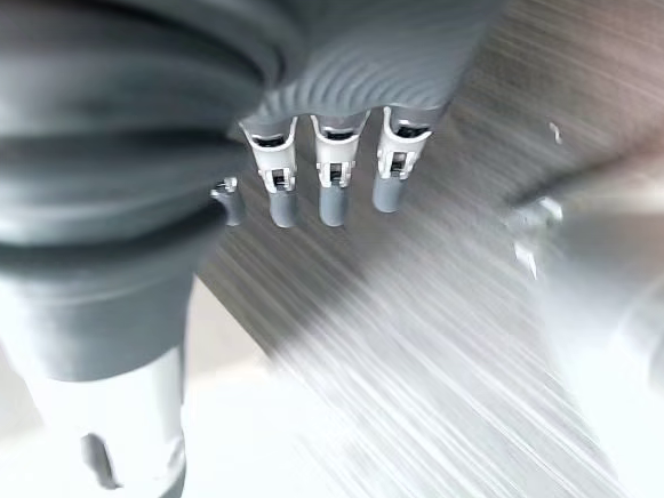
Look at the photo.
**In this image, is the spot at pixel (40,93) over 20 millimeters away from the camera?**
Yes

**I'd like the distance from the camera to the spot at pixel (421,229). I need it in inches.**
25.4

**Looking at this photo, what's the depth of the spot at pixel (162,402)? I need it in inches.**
2.2

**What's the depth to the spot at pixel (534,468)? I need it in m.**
0.568

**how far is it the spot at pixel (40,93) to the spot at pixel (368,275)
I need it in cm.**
66.6

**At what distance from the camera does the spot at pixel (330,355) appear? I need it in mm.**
727

